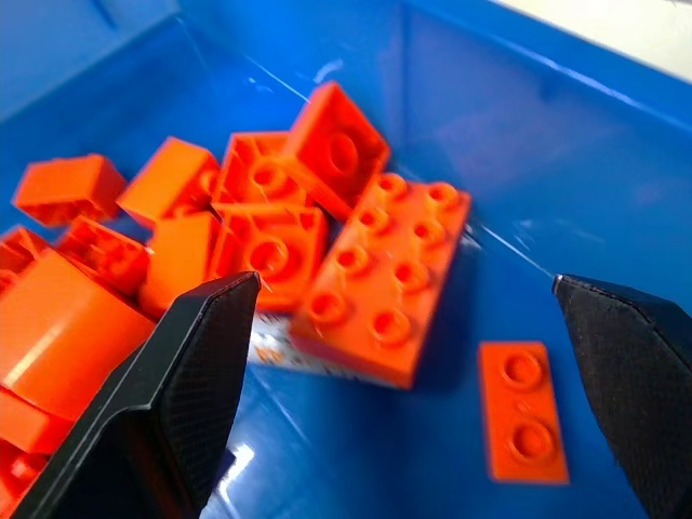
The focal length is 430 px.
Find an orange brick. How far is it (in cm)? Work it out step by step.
Pixel: (363, 318)
Edges: (329, 254), (440, 291)
Apparent size = sqrt((440 - 329)^2 + (291 - 254)^2) = 117 px
Physical size: about 3.0 cm
Depth = focal length * physical size / apparent size = 430 * 3.0 / 117 = 11.0 cm
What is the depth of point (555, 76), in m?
0.084
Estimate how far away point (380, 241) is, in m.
0.117
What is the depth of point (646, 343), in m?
0.070
